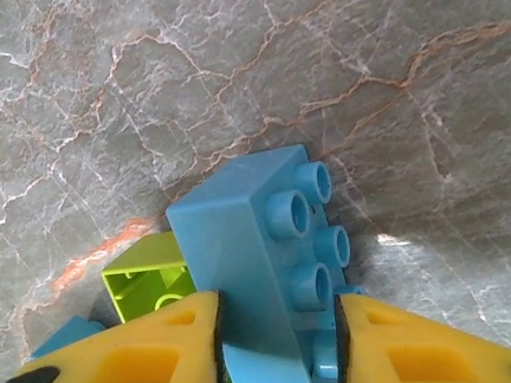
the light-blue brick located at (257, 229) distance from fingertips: 23 millimeters
